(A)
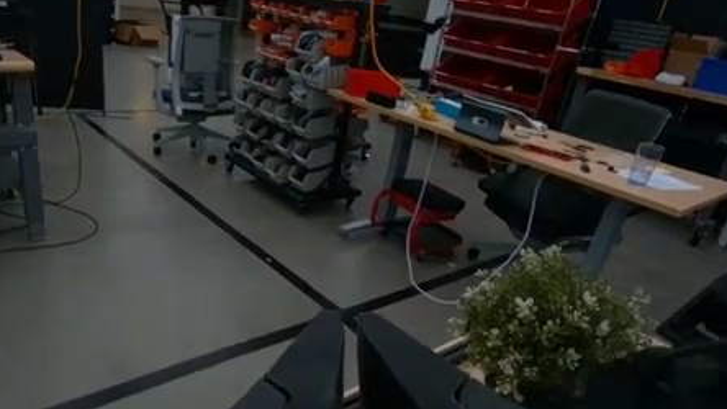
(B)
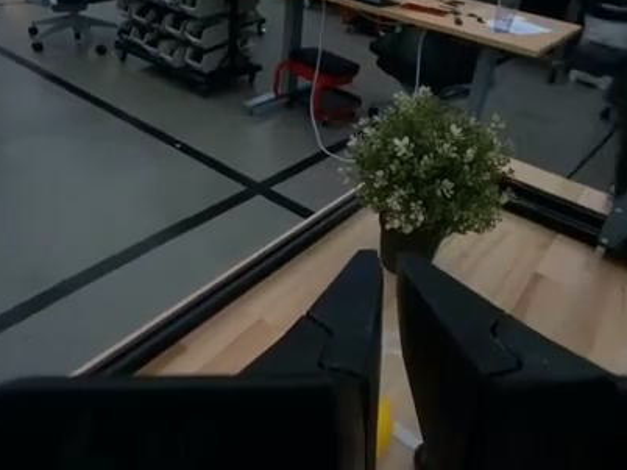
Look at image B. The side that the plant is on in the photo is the right.
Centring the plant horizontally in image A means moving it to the left.
